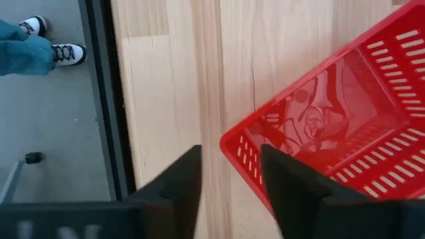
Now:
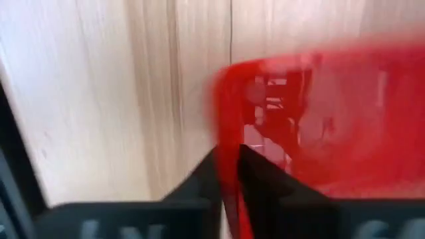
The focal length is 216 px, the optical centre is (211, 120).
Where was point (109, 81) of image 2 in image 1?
[184, 121]
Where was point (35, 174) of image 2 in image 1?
[135, 178]
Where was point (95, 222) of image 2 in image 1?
on the gripper
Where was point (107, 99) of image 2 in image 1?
[182, 131]
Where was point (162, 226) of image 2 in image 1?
on the gripper
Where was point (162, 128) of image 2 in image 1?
[212, 147]
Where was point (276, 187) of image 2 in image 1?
on the gripper
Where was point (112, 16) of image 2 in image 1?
[188, 87]
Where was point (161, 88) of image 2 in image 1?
[212, 124]
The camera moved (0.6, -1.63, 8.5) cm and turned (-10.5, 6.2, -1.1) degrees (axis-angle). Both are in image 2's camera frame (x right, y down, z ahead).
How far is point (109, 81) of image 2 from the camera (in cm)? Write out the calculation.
Match in image 1: (184, 121)
Lens distortion: small
With the camera's turn undone = (184, 121) rotated by (10.5, -6.2, 1.1) degrees = (159, 80)
Parallax in x = 159 − 109 = 50 px
Pixels from centre = 159 − 211 = -52 px
Depth = (focal length × move right − pixels from centre × move ahead) / parallax = (216 × 0.6 − (-52) × 8.5) / 50 = (129.6 − (-442)) / 50 = 571.6 / 50 = 11.4 cm
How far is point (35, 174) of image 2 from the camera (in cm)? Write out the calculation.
Match in image 1: (135, 178)
Lens distortion: small
With the camera's turn undone = (135, 178) rotated by (10.5, -6.2, 1.1) degrees = (110, 137)
Parallax in x = 110 − 35 = 75 px
Pixels from centre = 110 − 211 = -101 px
Depth = (focal length × move right − pixels from centre × move ahead) / parallax = (216 × 0.6 − (-101) × 8.5) / 75 = (129.6 − (-858.5)) / 75 = 988.1 / 75 = 13.2 cm
